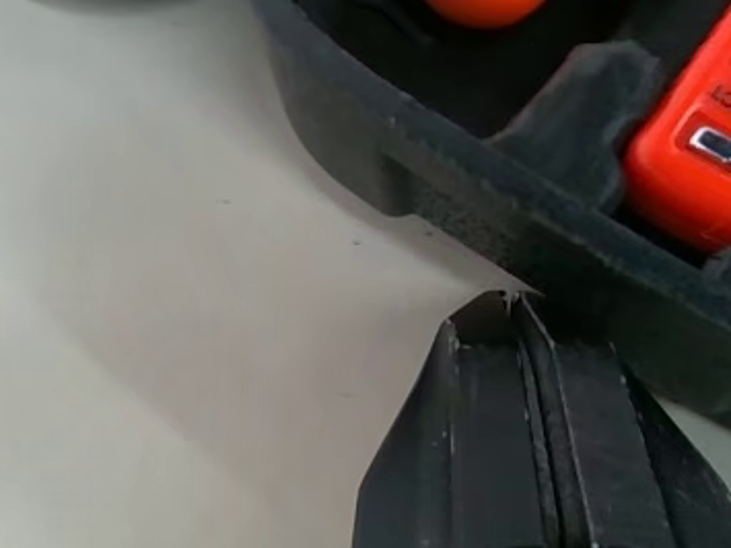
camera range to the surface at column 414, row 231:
11 centimeters
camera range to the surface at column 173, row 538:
9 centimeters
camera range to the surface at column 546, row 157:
9 centimeters
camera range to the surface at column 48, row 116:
12 centimeters
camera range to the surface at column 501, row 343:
8 centimeters
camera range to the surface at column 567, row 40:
11 centimeters
